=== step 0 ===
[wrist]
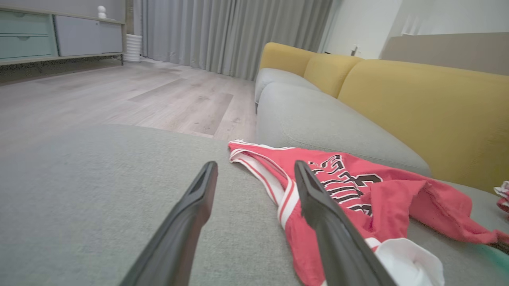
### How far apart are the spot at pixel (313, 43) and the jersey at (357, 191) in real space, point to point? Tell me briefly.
About 3.61 m.

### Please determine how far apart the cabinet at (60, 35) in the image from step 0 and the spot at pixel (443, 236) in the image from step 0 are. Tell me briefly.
roughly 2.44 m

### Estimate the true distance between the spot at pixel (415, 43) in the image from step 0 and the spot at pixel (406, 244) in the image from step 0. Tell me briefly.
About 1.67 m.

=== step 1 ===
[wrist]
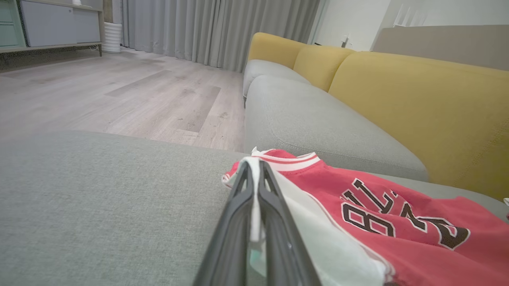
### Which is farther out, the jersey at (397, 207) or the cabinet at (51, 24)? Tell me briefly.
Looks like the cabinet.

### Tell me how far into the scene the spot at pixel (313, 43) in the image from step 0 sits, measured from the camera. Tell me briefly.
The camera is 3.23 m from the spot at pixel (313, 43) in the image from step 0.

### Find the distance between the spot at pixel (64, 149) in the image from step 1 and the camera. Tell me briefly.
About 0.26 m from the camera.

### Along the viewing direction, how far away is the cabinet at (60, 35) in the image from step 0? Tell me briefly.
1.48 m.

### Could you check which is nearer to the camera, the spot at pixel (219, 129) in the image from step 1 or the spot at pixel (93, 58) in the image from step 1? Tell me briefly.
That would be the spot at pixel (219, 129) in the image from step 1.

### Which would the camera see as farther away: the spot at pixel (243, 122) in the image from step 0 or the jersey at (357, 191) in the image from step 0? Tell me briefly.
Looks like the spot at pixel (243, 122) in the image from step 0.

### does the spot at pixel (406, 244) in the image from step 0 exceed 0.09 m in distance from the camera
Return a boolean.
true

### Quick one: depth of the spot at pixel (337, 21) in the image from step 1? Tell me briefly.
Approximately 2.22 m.

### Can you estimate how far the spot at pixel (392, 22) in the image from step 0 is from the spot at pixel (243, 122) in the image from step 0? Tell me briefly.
roughly 1.44 m

